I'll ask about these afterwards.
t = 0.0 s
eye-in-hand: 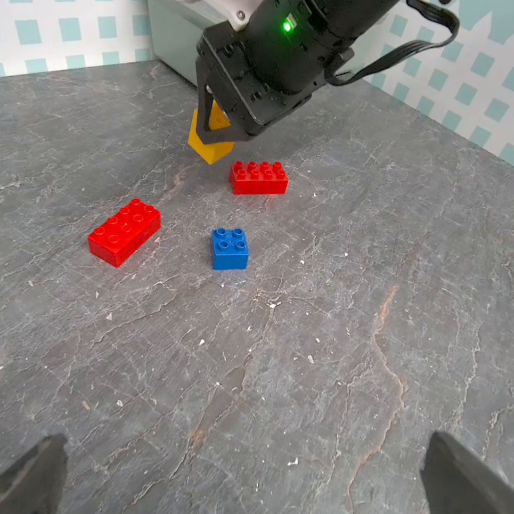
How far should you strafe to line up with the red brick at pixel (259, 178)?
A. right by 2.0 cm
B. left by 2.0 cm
A
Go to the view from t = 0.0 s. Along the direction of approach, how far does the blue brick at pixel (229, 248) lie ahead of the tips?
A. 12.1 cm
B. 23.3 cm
B
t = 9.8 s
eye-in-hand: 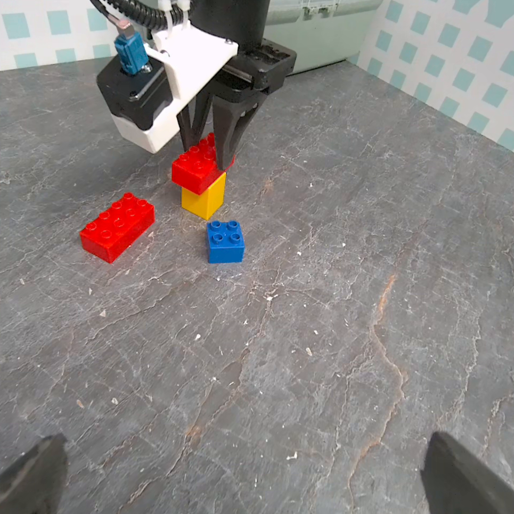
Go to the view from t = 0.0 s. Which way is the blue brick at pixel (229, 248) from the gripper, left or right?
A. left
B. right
A
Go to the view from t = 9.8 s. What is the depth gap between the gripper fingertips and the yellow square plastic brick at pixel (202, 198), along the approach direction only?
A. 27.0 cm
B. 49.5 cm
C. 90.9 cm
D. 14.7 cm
A
